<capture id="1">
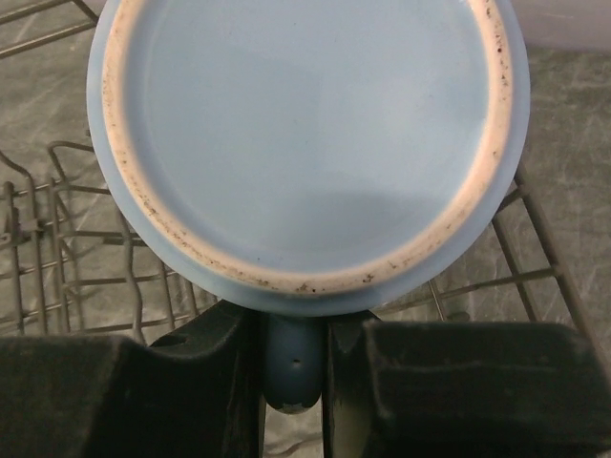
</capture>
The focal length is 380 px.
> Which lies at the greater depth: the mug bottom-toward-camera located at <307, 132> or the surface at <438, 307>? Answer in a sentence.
The surface at <438, 307> is the more distant one.
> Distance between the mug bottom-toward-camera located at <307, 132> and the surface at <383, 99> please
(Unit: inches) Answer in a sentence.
That's roughly 0.8 in.
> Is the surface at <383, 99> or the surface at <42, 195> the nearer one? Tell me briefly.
Closer: the surface at <383, 99>
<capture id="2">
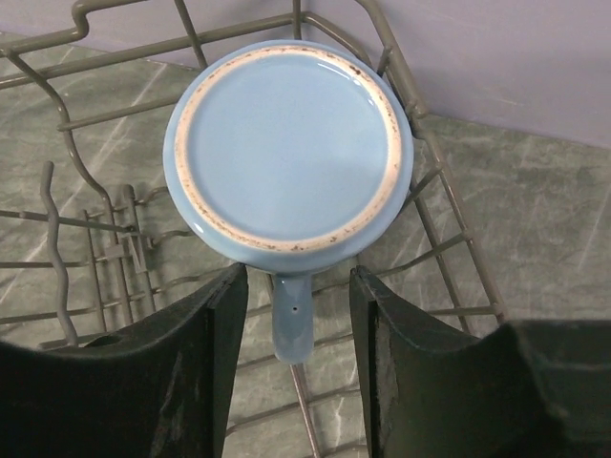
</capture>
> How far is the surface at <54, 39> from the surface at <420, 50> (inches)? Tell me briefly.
Approximately 7.4 in.
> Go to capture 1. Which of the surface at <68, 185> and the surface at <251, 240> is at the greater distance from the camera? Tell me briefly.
Looks like the surface at <68, 185>.
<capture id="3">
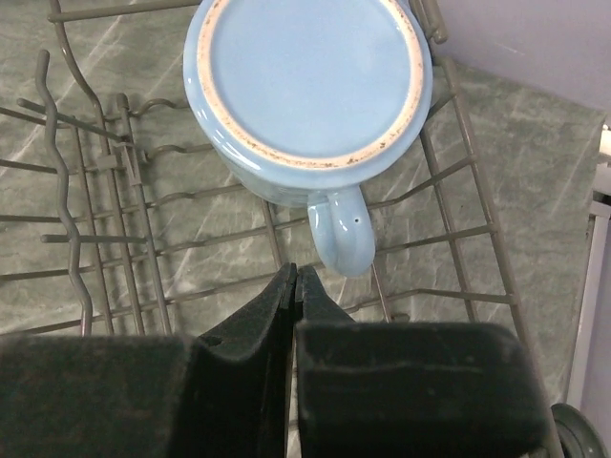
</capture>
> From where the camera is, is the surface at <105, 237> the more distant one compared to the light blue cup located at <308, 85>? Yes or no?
Yes.
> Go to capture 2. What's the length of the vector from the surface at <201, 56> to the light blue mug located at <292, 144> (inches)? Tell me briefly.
Somewhere around 4.1 in.
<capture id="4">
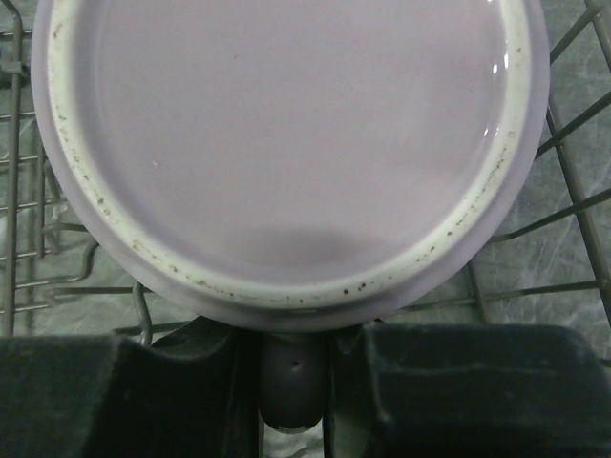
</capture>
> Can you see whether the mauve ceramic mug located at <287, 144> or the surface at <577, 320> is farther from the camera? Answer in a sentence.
The surface at <577, 320> is deeper.
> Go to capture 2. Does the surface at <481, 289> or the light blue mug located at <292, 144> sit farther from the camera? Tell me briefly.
Farther: the surface at <481, 289>
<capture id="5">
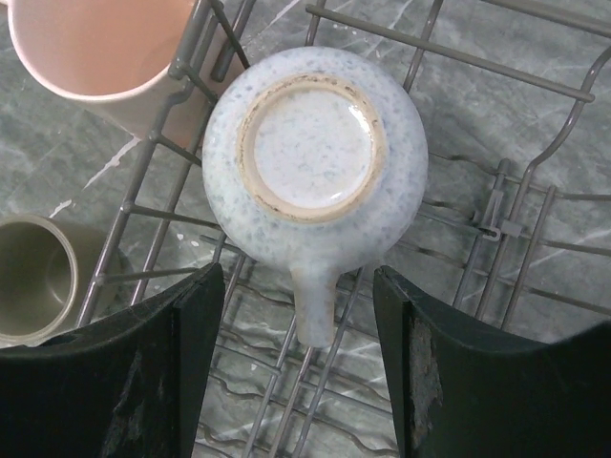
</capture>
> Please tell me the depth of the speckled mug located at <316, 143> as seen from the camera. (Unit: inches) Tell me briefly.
Maybe 5.2 in.
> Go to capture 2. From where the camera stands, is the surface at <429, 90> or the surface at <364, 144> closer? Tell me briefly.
Should be the surface at <364, 144>.
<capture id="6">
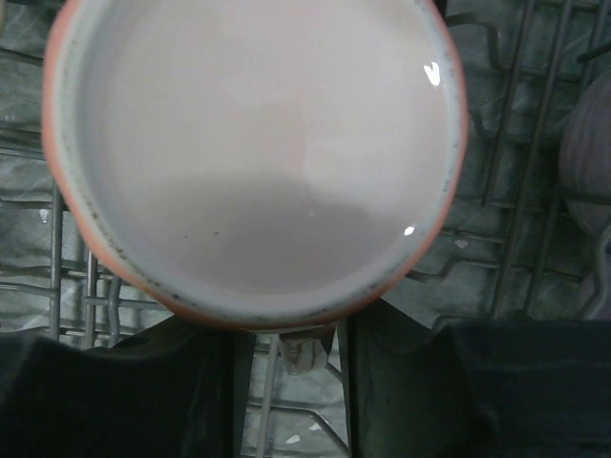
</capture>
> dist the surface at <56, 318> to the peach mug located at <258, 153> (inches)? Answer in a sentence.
My estimate is 6.4 in.
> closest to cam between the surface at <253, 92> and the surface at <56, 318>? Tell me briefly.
the surface at <253, 92>
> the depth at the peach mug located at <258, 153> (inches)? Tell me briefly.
2.7 in from the camera.
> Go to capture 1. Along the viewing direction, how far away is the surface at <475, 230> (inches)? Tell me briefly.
3.3 in, roughly.
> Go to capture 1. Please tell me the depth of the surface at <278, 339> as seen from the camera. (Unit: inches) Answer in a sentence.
I'd estimate 3.7 in.
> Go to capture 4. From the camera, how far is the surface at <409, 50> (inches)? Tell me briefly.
2.9 in from the camera.
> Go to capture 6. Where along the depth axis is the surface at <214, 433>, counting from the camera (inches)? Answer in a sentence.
It's about 3.0 in away.
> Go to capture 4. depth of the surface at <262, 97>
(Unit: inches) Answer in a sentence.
It's roughly 2.9 in from the lens.
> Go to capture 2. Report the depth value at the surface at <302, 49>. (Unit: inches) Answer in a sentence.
It's about 6.0 in away.
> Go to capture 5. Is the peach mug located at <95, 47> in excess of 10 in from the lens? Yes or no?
No.
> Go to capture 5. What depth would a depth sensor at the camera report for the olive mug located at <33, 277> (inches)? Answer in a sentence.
The camera is 8.9 in from the olive mug located at <33, 277>.
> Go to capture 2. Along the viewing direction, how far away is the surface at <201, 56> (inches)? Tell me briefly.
8.2 in.
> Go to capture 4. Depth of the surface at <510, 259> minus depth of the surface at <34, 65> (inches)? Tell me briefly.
Estimated 5.0 in.
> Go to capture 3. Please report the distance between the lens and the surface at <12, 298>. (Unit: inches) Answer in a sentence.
It's 8.1 in away.
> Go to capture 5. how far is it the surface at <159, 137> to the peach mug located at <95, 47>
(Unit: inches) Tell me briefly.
Somewhere around 4.1 in.
